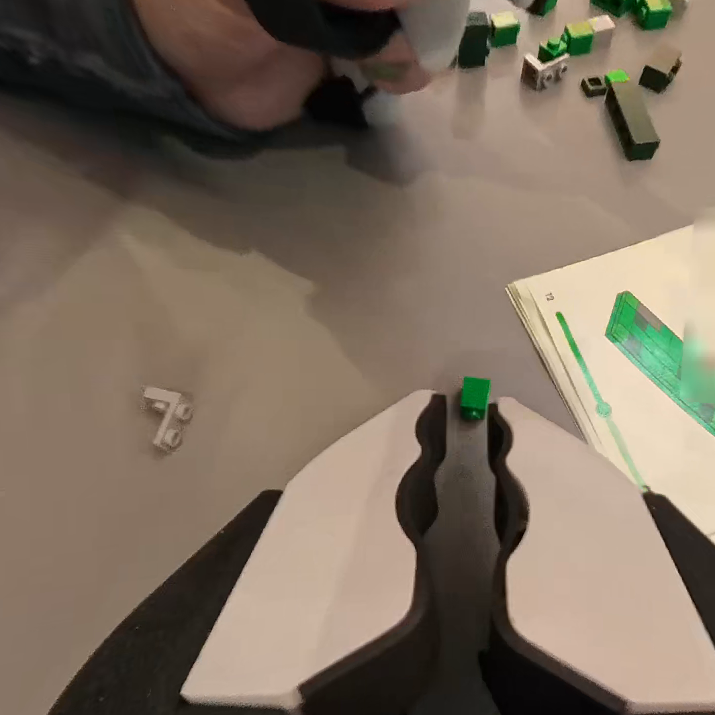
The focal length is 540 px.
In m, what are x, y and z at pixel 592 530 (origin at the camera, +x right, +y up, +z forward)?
(0.038, -0.028, 0.077)

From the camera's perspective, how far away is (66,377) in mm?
184

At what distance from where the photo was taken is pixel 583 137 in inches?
8.25

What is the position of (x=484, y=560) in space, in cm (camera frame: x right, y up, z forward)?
(3.5, -5.6, 13.8)

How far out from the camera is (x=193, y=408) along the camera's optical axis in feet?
0.57

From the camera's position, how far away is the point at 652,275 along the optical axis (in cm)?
17.5

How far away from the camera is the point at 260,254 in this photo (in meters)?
0.20

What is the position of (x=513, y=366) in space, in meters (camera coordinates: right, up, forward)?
(0.051, -0.004, 0.166)

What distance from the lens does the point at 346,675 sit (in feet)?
0.20

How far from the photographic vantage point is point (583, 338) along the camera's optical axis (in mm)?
166

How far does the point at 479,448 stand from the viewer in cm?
15.4

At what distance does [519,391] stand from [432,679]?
0.283 feet

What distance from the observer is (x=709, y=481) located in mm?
136

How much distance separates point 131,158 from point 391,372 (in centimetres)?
12.6
